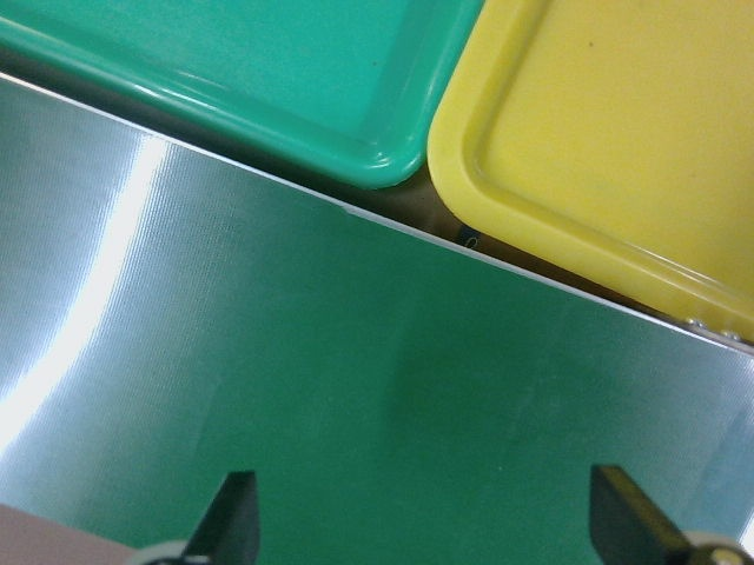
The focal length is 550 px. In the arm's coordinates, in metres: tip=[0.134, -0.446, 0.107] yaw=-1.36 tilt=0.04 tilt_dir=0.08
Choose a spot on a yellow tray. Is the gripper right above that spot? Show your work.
Yellow tray: at (593, 134)
Where the gripper would land: (411, 429)
Gap right in the picture ≈ 0.091 m
Gap up in the picture ≈ 0.118 m
Picture right, in the arm's axes = (cos(yaw), sin(yaw)) = (cos(-1.36), sin(-1.36)) = (0.209, -0.978)
Picture up, in the arm's axes = (-sin(yaw), cos(yaw)) = (0.978, 0.209)
Move = gap right × picture right + gap up × picture up = 0.091 × (0.209, -0.978) + 0.118 × (0.978, 0.209) = (0.134, -0.064) m
Goal = tip + move = (0.134, -0.446) + (0.134, -0.064) = (0.268, -0.510) m
Length of the move = √(0.134² + (-0.064)²) = 0.148 m
Lined up (within 0.02 m)? 0.148 ≥ 0.02, so no
